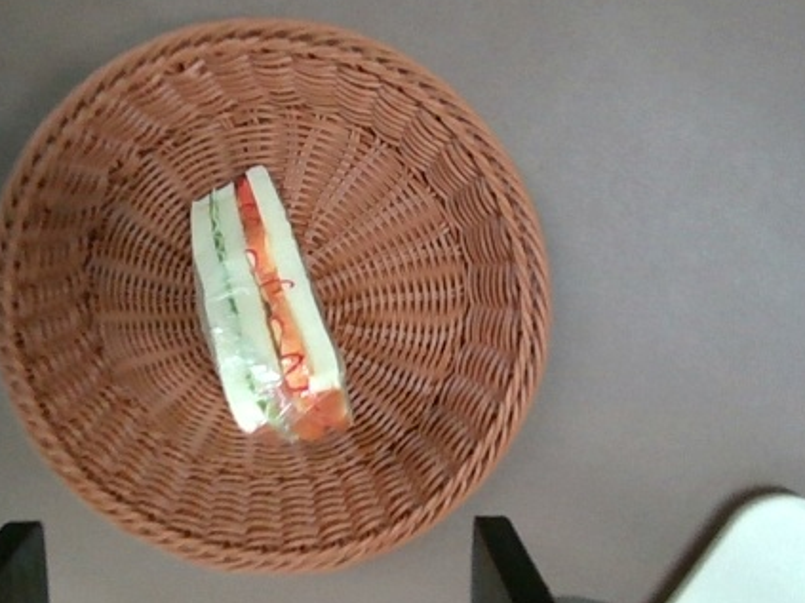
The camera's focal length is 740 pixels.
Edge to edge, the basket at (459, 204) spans 289 millimetres.
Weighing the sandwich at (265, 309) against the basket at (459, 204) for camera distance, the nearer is the sandwich.
